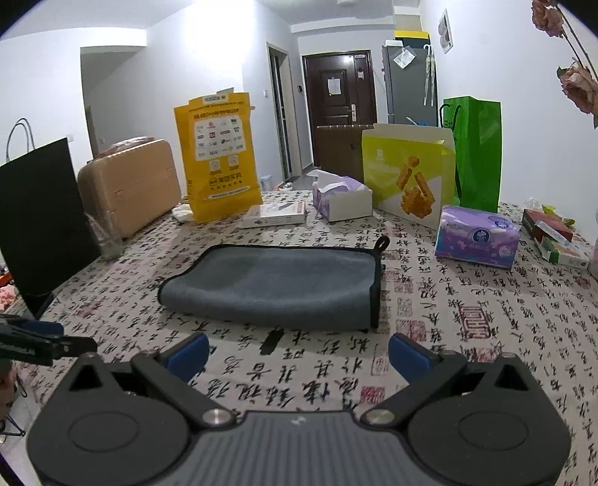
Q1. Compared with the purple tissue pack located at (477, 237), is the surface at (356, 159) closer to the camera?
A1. No.

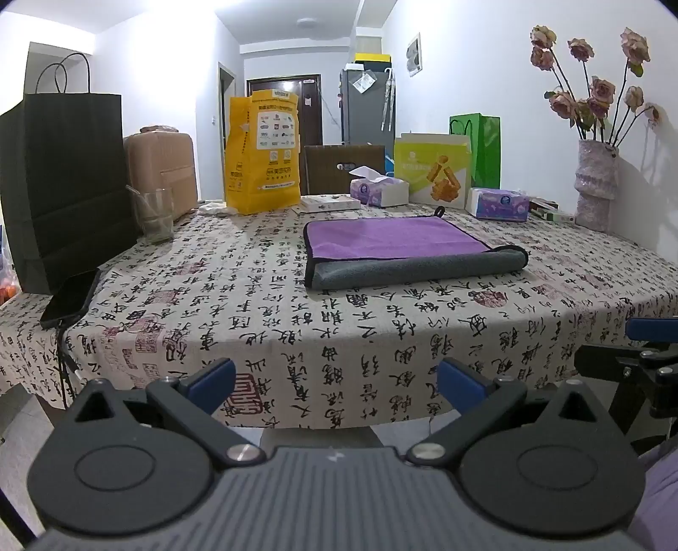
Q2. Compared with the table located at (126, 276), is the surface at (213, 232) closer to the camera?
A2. No.

